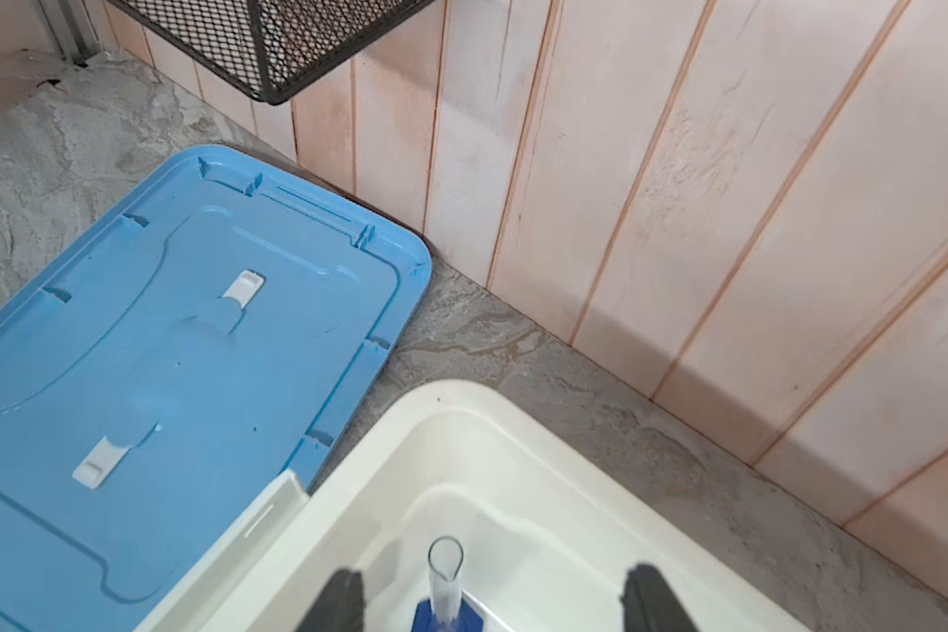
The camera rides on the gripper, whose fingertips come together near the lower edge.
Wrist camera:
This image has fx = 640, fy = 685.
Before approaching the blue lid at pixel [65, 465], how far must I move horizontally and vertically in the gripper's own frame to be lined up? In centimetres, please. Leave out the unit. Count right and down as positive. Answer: [-25.6, 20.8]
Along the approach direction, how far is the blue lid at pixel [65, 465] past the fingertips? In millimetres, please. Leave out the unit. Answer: 234
